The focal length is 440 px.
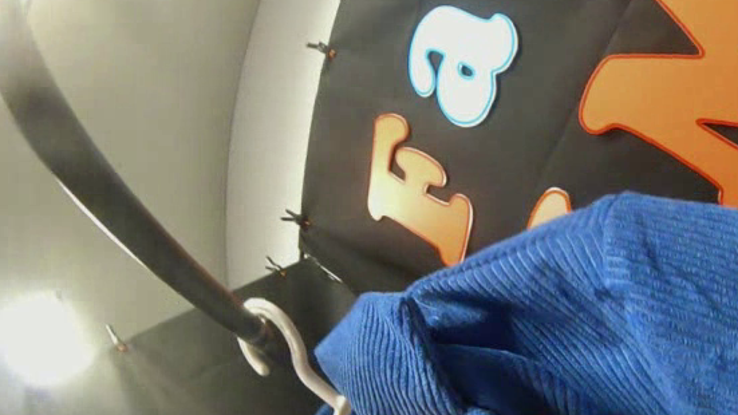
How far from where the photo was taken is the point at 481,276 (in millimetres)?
150

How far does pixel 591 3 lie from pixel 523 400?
633mm

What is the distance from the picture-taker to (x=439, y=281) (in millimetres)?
158

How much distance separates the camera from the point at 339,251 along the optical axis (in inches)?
48.03

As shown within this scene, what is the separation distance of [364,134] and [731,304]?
941mm

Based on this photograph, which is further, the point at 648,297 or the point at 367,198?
the point at 367,198

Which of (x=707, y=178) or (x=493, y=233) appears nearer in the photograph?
(x=707, y=178)

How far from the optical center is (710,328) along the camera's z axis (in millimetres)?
96

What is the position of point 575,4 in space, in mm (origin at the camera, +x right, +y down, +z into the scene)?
(285, -363, 534)

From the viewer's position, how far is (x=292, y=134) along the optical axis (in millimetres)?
1290

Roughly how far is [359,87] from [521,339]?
0.910 metres

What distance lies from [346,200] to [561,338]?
3.279 feet

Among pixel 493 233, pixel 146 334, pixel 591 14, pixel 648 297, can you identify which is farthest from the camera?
pixel 146 334

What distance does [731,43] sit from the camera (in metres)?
0.374

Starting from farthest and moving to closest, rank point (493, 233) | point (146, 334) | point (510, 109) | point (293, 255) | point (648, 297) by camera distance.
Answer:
point (293, 255) → point (146, 334) → point (493, 233) → point (510, 109) → point (648, 297)

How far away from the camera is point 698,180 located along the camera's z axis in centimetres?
47.2

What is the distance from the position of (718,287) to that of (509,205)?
25.91 inches

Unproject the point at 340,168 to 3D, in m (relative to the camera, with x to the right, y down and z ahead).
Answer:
(-0.075, -0.114, 1.102)

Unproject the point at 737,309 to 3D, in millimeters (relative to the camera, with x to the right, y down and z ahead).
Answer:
(110, 35, 91)

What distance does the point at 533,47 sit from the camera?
61.4 centimetres

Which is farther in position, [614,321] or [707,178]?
[707,178]

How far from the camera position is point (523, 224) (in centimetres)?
72.4

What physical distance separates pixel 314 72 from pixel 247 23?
1.923 ft
